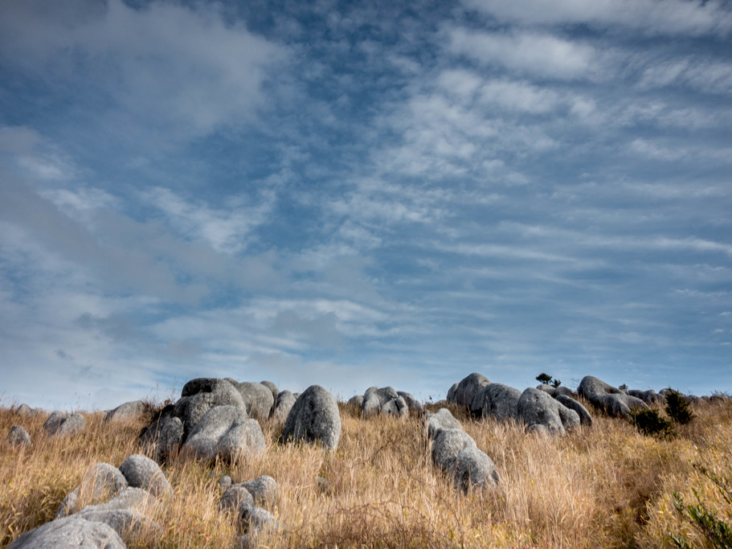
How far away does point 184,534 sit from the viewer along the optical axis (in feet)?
16.3

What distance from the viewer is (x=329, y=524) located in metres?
5.56

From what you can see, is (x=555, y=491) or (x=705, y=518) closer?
(x=705, y=518)

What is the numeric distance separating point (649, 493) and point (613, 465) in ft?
5.04

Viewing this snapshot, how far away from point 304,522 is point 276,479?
2.59m

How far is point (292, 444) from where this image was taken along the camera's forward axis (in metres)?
10.6

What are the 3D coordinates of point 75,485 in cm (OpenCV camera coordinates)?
(-442, 323, 698)

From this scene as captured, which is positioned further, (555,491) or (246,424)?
(246,424)

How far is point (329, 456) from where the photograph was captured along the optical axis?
10316mm

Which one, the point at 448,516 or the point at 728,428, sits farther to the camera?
the point at 728,428

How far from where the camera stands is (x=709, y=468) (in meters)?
8.20

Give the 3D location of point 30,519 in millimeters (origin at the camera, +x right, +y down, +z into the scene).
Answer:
(-4389, 3221, 6001)

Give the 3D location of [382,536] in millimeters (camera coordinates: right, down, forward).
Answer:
(186, 2904, 5061)

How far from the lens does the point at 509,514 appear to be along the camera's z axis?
22.2ft

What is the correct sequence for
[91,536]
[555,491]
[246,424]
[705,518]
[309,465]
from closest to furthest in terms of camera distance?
[91,536] → [705,518] → [555,491] → [309,465] → [246,424]

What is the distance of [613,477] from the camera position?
9038 mm

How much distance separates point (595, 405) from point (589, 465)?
1109 centimetres

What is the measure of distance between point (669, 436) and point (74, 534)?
1498 centimetres

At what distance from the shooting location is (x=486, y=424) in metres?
14.5

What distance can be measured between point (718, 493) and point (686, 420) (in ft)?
35.1

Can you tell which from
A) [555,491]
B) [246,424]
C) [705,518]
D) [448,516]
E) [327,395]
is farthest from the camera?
[327,395]

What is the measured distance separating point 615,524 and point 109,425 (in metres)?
13.0

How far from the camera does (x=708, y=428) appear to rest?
1395cm
